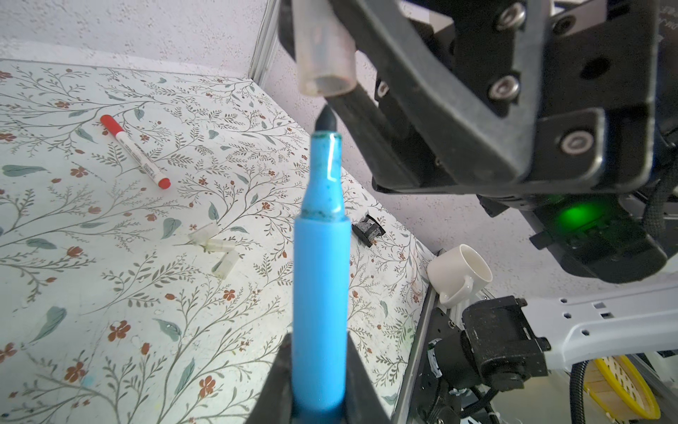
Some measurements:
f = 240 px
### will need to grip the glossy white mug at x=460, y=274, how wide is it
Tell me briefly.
Somewhere near 0.115 meters.

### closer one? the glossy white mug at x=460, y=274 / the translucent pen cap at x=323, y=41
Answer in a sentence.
The translucent pen cap is nearer.

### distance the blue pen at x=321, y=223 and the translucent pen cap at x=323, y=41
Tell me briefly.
Roughly 0.041 meters in a straight line.

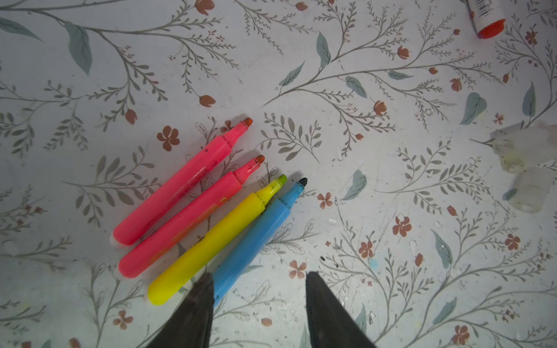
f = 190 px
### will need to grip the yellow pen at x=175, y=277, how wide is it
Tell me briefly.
Somewhere near 0.015 meters.

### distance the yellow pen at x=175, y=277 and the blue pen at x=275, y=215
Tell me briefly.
Roughly 0.077 meters in a straight line.

